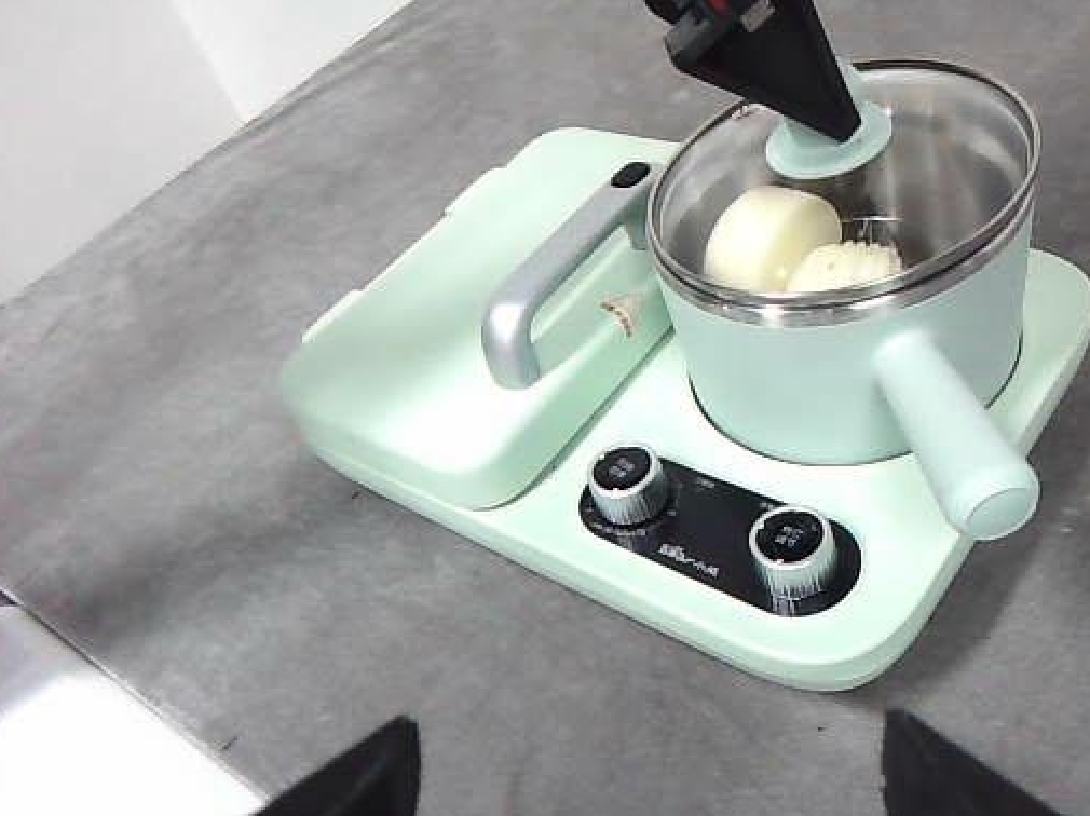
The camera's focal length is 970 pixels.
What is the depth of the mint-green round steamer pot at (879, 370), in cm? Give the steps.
Physical size ≈ 14.3 cm
Opposite edges: (665, 298), (1021, 300)
Apparent size = √((1021 - 665)² + (300 - 298)²) = 356 px
Distance = focal length · physical size / apparent size = 970 · 14.3 / 356 = 39.0 cm
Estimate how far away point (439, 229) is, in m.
0.561
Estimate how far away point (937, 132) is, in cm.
41.1
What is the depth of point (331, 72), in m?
0.969
